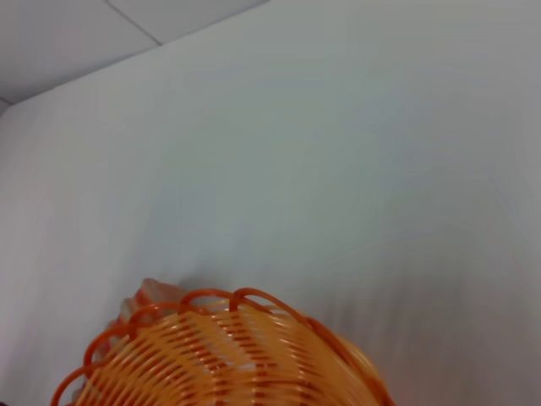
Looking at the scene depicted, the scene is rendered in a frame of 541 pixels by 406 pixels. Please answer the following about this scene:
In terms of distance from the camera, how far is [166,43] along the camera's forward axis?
534 mm

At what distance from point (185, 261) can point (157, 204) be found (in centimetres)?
7.6

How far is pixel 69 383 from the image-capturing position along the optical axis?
40.4 centimetres

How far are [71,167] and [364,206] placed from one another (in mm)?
389

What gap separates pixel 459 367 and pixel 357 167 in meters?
0.127

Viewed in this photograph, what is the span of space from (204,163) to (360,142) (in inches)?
5.73

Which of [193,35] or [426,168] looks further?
[193,35]

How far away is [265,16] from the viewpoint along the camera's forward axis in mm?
436

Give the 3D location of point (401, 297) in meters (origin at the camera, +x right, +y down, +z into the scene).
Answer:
(0.063, 0.046, 0.256)

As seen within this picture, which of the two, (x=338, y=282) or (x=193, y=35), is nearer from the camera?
(x=338, y=282)

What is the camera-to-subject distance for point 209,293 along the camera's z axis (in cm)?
32.6

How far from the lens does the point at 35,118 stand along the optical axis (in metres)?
0.699

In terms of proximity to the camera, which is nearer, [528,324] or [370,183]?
[528,324]

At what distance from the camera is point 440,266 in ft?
0.816

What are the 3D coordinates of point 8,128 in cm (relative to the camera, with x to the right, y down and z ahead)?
(-39.2, -11.1, 75.8)

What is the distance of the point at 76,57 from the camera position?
0.609 metres

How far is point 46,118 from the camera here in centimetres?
67.0
